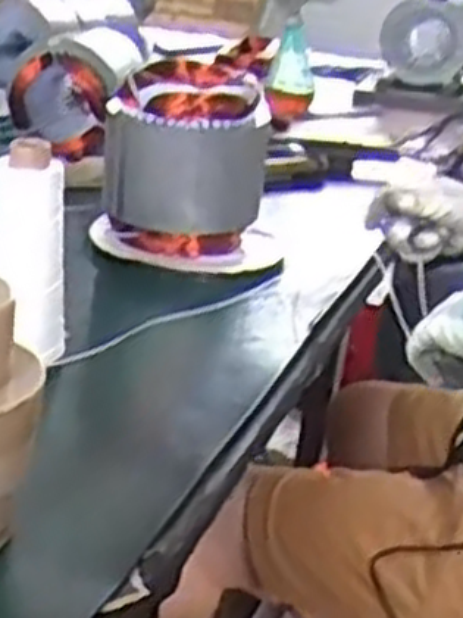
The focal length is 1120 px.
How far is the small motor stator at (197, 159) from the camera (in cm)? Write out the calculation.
Endpoints: (187, 56), (187, 257)
Real size ~ 19.8 cm
Size in pixels = 257 - 56 = 201 px
Depth = focal length * real size / size in pixels = 1120 * 19.8 / 201 = 110.3 cm
